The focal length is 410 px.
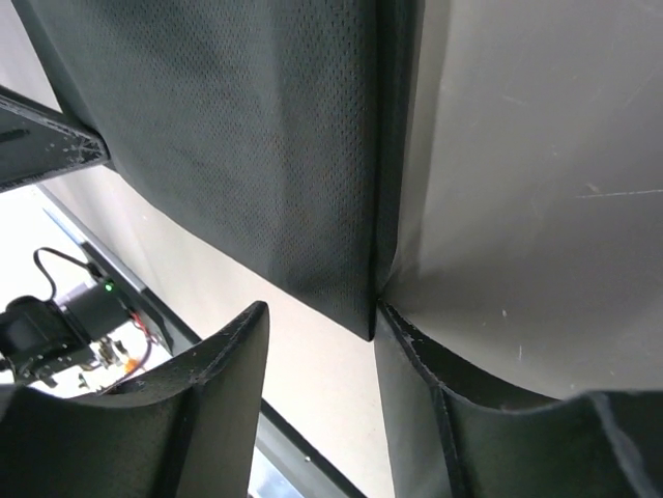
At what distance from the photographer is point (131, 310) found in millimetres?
516

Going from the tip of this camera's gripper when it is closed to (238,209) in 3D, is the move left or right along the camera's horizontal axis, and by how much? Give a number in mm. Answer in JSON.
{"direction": "left", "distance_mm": 32}

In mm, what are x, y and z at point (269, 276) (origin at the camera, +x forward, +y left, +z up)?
(168, 25, -10)

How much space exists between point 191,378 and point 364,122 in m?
0.068

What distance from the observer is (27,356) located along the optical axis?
0.425 metres

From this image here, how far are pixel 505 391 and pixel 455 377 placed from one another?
1.1 centimetres

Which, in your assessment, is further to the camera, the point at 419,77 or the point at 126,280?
the point at 126,280

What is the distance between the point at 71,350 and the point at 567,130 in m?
0.537

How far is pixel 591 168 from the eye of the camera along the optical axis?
7.7 cm

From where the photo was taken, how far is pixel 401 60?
0.086 m

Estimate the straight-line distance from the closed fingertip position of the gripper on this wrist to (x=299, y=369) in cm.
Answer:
11.3

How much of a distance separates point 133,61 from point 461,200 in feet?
0.431

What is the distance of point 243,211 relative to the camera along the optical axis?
0.155 metres

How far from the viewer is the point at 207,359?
0.090m

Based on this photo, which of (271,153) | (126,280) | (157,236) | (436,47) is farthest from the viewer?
(126,280)

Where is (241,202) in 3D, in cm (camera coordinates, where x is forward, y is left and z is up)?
(15.3, 3.4, 1.9)

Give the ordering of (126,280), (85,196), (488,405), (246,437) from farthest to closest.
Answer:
(126,280)
(85,196)
(246,437)
(488,405)

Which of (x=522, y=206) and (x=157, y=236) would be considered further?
(x=157, y=236)

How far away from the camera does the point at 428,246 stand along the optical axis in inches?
4.61

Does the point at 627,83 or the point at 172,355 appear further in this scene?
the point at 172,355

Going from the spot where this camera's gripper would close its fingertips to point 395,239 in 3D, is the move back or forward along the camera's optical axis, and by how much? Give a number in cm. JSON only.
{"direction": "back", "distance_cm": 2.6}

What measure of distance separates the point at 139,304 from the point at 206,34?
17.02 inches

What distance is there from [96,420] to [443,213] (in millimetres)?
89

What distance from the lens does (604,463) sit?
3.2 cm

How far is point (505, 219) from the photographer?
0.312 ft

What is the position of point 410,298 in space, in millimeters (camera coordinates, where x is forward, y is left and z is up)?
(135, -26, -15)

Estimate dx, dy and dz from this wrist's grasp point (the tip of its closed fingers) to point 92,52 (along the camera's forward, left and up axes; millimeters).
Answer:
(17, 95, 103)
